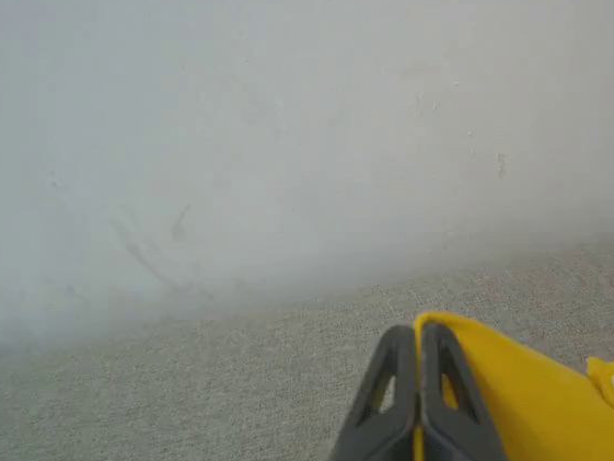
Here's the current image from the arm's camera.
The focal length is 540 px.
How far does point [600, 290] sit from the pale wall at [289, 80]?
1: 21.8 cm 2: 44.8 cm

1

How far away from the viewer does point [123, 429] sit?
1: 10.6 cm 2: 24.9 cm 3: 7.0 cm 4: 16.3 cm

2

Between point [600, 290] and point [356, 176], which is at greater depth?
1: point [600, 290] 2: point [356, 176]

2

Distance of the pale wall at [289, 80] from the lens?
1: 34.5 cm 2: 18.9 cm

1

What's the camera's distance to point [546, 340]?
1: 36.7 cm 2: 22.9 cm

2

